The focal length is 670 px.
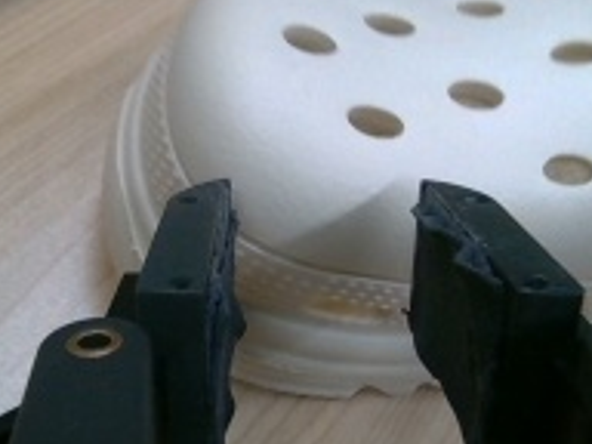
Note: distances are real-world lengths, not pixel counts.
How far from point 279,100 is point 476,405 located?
0.05 m

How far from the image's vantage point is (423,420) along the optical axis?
0.16 m

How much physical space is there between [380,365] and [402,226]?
0.05 m

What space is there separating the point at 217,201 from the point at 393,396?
3.39 inches

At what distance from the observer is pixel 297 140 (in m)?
0.10

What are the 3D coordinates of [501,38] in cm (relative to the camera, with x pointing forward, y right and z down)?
(13.1, 3.9, -3.5)

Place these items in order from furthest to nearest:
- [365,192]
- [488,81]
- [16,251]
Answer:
[16,251]
[488,81]
[365,192]

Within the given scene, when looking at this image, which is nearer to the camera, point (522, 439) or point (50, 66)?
point (522, 439)

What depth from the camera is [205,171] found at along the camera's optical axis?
0.344 feet

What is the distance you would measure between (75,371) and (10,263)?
0.306 ft

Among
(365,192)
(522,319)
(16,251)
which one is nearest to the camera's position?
(522,319)

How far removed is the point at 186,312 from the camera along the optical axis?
73 mm

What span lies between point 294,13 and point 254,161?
29 millimetres

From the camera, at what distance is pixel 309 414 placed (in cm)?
15.2

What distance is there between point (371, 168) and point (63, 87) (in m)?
0.11

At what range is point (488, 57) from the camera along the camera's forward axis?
0.418 feet

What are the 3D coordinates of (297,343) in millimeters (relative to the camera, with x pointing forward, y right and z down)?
(138, 0, 25)

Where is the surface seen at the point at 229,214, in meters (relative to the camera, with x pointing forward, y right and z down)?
(0.097, -0.010, -0.001)

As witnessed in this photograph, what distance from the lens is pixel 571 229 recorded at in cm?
12.1

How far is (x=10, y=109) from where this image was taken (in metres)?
0.17

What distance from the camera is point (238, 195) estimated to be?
0.339 feet

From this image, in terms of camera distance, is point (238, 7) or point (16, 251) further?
point (16, 251)

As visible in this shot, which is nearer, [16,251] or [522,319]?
[522,319]
